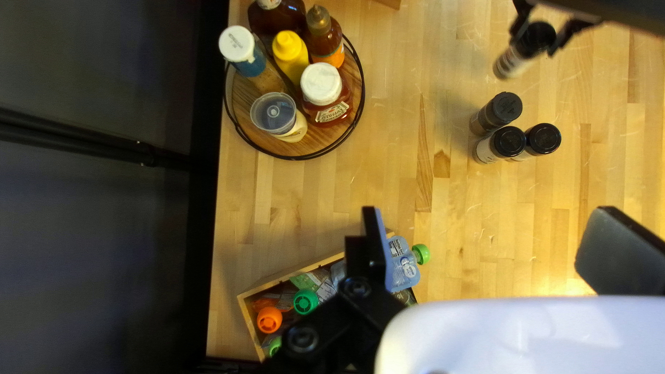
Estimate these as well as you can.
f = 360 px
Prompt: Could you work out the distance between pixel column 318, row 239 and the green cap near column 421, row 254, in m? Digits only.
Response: 0.182

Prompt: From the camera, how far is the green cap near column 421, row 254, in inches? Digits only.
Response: 22.3

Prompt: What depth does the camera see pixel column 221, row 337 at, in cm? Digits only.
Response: 65.3

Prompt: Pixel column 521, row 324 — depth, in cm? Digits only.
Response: 7.5

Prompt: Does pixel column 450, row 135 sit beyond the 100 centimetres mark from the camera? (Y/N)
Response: N

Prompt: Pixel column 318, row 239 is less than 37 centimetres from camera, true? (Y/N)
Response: N

